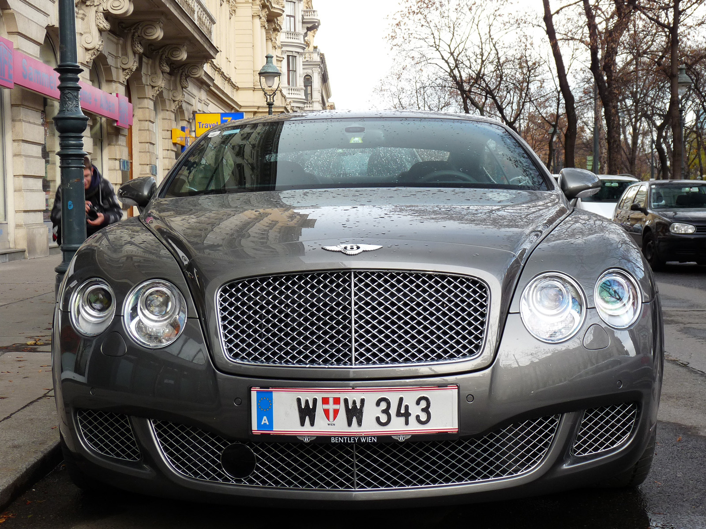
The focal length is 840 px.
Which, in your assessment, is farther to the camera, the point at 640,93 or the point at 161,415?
the point at 640,93

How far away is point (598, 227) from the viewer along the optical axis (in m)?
3.10

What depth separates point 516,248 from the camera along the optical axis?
2709mm

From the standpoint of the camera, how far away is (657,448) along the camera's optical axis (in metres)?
3.73

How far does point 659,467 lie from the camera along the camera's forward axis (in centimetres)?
346

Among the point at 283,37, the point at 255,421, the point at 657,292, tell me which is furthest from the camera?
the point at 283,37

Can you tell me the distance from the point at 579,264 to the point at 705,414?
2195 millimetres

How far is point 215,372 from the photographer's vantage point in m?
2.50

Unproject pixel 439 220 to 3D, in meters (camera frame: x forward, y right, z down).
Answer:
(2.92, 0.30, -0.15)

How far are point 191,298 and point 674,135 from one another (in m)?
23.6

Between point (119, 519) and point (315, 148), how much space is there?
200cm

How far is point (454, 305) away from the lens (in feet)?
8.30

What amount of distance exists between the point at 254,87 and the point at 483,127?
135ft

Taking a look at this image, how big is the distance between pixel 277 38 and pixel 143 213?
176 feet

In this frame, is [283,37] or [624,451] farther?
[283,37]

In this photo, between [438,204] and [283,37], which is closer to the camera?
[438,204]

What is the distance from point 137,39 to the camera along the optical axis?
20625mm

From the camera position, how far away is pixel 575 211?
3.51m

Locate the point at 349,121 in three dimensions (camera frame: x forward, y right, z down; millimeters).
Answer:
(4449, -18, -764)

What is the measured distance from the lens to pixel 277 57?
5431cm

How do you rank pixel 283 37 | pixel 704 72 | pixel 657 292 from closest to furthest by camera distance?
pixel 657 292 → pixel 704 72 → pixel 283 37

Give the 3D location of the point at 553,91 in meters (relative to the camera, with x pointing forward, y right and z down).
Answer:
(47.94, 11.46, -9.90)

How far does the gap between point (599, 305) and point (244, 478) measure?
1.22 m
